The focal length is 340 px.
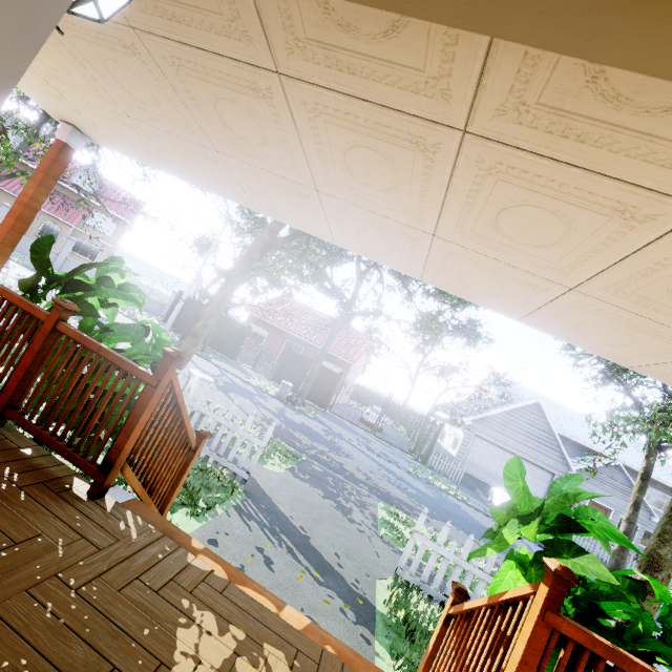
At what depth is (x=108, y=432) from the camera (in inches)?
96.9

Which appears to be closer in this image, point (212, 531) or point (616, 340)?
point (616, 340)

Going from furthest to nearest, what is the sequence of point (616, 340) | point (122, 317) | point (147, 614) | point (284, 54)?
point (122, 317) → point (616, 340) → point (147, 614) → point (284, 54)

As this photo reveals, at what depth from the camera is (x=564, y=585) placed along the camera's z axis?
1.89 m

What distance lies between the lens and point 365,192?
2.39 meters

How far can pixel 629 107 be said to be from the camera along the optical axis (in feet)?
3.69

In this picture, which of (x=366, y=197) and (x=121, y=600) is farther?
(x=366, y=197)

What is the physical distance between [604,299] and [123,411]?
3.45 m

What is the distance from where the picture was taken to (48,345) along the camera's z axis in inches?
106

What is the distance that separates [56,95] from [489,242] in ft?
14.8

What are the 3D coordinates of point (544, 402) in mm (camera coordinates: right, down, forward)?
(19433, 6217, 31328)

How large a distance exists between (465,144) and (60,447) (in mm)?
3278

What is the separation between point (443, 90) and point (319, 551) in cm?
549

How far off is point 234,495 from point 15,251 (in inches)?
976

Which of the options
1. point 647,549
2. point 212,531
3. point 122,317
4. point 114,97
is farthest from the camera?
point 122,317

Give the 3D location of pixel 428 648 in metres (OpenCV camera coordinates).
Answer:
(0.81, 2.74, 2.94)

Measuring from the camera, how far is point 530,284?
2482 millimetres

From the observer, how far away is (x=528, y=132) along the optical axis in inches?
54.4

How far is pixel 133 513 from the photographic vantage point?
7.98 ft

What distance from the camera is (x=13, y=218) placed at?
4047mm

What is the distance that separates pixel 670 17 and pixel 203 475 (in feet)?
20.4

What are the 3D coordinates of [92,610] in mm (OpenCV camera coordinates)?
(-1189, 1343, 1644)

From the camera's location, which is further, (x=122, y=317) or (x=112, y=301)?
(x=122, y=317)
